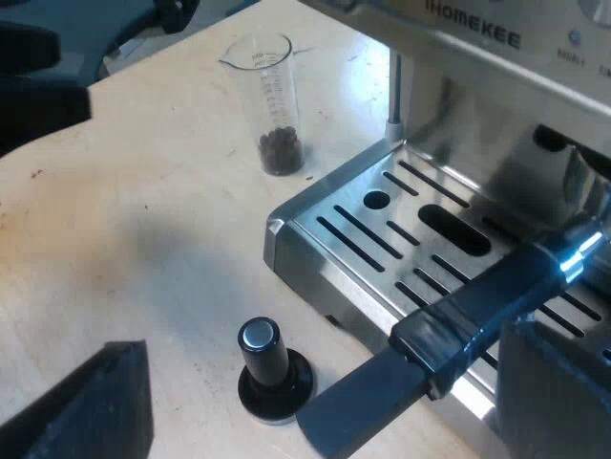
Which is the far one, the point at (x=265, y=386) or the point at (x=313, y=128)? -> point at (x=313, y=128)
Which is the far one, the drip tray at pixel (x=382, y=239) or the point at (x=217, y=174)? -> point at (x=217, y=174)
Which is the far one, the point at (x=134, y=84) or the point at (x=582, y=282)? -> point at (x=134, y=84)
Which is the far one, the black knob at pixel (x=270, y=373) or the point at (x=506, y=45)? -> black knob at pixel (x=270, y=373)
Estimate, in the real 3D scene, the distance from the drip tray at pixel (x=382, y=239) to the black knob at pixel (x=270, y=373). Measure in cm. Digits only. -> 11.4
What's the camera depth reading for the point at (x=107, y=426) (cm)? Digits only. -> 9.0
